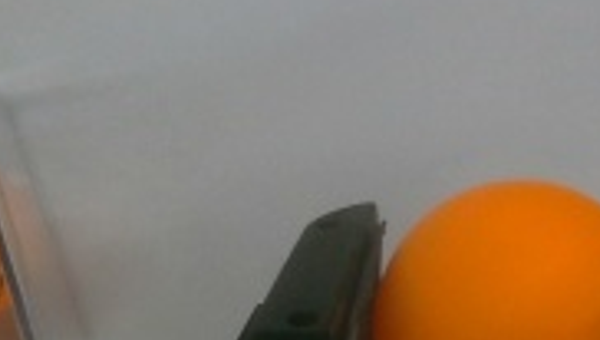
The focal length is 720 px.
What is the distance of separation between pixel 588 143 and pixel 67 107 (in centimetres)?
16.6

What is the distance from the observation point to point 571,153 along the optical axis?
8.91 inches

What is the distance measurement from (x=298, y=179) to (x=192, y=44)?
63 millimetres

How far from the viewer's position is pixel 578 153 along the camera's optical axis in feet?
0.74

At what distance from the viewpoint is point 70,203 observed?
0.22 m

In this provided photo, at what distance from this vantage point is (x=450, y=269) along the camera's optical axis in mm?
84

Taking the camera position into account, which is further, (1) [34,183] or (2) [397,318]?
(1) [34,183]

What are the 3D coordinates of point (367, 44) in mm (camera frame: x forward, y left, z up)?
(252, -24, 43)

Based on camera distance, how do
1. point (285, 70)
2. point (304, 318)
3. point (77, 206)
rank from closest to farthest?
point (304, 318) < point (77, 206) < point (285, 70)

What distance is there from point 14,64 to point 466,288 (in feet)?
0.66

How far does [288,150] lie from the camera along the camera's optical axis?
229 mm

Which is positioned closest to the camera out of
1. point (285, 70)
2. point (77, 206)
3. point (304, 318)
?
point (304, 318)

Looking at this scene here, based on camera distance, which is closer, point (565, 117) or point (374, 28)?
point (565, 117)

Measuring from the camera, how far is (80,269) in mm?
208

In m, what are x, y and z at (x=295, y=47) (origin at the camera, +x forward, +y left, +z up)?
(0.251, 0.000, 0.041)

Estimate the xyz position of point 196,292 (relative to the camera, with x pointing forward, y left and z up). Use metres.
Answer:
(0.204, 0.027, -0.034)

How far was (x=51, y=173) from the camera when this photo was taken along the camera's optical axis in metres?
0.23

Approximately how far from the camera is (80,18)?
257mm

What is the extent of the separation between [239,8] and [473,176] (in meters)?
0.10

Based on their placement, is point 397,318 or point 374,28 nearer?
point 397,318

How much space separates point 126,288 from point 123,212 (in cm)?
2.4

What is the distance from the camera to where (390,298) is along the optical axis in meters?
0.09

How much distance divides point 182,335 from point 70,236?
0.144ft
